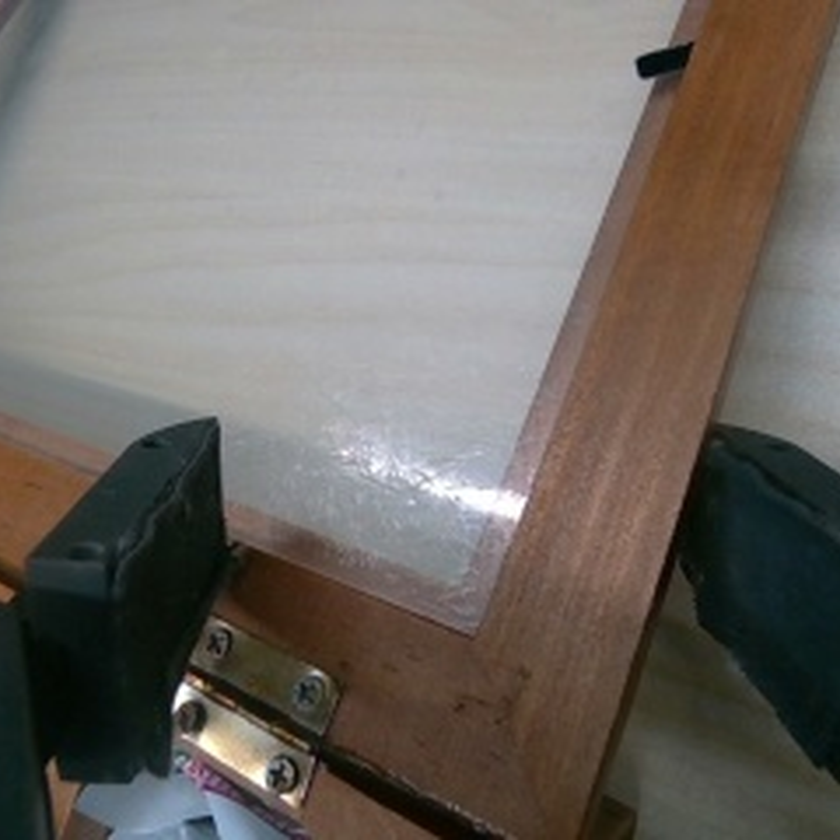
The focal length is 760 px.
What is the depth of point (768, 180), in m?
0.091
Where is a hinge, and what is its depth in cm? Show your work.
Pixel: (253, 698)
Opposite edges: (229, 766), (283, 657)
Span in the image = sqrt((283 - 229)^2 + (766 - 657)^2) = 122 px
Real span: about 1.5 cm
Depth = focal length * real span / span in the image = 760 * 1.5 / 122 = 9.3 cm
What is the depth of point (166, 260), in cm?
20.0
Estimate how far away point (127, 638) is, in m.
0.066
